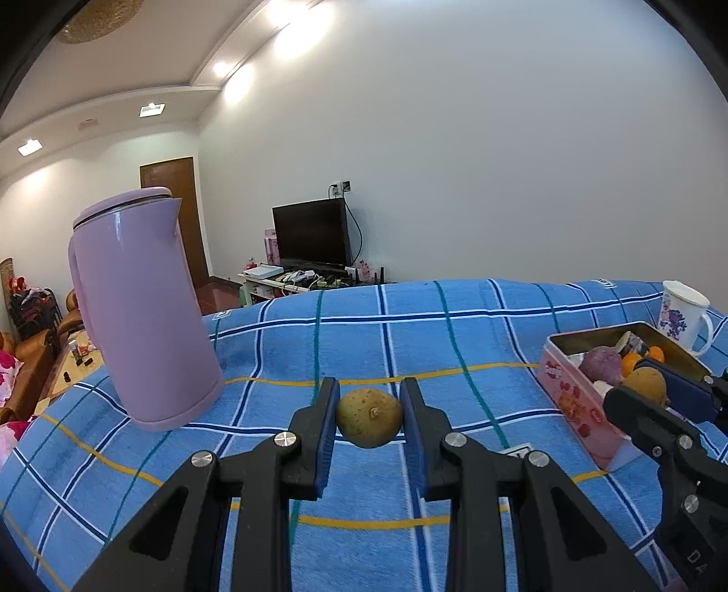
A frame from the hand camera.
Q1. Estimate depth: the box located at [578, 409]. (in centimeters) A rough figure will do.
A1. 18 cm

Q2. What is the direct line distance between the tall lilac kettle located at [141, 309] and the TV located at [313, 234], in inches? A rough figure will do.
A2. 70 in

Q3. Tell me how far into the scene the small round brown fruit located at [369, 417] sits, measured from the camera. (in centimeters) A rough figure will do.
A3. 10 cm

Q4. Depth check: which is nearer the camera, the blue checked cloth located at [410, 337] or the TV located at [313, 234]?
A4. The blue checked cloth

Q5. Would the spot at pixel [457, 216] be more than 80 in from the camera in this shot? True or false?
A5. False

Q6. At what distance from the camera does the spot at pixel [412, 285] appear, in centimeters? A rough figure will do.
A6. 37 cm

